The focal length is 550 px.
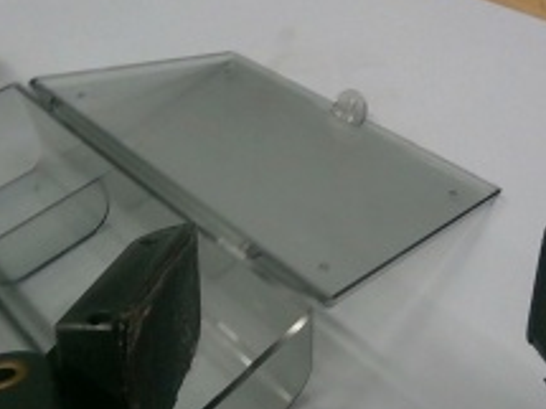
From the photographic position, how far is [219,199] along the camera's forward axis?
260 mm

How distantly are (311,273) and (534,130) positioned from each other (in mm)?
147

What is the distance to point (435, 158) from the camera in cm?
27.0

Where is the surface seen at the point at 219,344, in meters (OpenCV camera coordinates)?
(-0.019, 0.052, 0.203)

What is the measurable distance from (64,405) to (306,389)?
0.13m

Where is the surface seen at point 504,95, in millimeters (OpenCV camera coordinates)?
(129, -61, 303)

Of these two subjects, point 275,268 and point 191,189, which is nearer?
point 275,268

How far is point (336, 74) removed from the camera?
1.073ft

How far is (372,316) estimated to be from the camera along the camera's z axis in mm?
208

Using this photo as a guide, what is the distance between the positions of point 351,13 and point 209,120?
14.3cm

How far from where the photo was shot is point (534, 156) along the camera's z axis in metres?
0.27

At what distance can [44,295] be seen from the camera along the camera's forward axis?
0.23 m

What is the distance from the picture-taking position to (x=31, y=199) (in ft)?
0.87

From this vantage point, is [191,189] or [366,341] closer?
[366,341]

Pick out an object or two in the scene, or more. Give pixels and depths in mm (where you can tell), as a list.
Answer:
- small clear knob [349,107]
- box [29,265]: 236 mm

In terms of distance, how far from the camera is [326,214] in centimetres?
24.8

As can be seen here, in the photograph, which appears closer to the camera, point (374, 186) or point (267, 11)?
point (374, 186)

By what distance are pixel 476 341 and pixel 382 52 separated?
20.5 cm
